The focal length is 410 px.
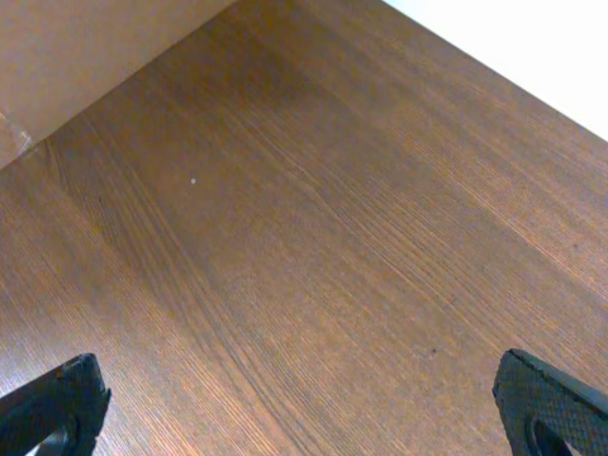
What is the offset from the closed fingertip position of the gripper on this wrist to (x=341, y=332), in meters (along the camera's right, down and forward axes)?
(0.033, 0.056, 0.258)

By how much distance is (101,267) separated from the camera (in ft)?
1.274

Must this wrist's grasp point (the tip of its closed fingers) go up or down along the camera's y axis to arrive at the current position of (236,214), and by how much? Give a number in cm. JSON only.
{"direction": "up", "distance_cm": 4.7}

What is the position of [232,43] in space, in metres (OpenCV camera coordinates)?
(-0.086, -0.223, 0.495)

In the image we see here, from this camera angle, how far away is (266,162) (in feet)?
1.397

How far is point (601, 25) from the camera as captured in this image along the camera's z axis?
1.150 ft

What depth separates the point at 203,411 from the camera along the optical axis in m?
0.334

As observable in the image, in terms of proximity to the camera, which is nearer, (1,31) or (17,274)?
(1,31)

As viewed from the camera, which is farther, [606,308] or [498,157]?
[498,157]

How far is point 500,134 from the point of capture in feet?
1.394

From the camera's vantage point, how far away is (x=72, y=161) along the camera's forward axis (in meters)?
0.439

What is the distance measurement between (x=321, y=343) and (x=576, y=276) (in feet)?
0.773

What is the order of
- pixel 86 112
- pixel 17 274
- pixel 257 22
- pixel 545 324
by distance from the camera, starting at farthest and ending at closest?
pixel 257 22 > pixel 86 112 > pixel 17 274 > pixel 545 324

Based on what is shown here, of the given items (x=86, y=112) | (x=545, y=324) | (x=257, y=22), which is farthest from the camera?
(x=257, y=22)

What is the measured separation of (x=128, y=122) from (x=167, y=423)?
315 mm

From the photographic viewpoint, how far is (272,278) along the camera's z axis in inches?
14.79

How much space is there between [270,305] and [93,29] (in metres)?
0.331

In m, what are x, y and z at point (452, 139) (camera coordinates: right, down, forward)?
(0.154, -0.091, 0.425)

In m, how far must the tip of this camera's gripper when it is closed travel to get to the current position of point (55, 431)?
0.050

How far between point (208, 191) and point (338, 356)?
0.669 ft

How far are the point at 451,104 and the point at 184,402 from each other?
394 millimetres

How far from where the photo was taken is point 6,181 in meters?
0.433

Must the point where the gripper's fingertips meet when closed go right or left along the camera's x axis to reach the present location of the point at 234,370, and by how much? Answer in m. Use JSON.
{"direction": "left", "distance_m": 0.058}

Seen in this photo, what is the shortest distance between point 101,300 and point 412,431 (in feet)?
0.953

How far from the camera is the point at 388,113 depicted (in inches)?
17.43

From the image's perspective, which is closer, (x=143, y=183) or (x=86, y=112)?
(x=143, y=183)

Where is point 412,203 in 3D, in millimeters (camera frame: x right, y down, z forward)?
(105, -24, 399)
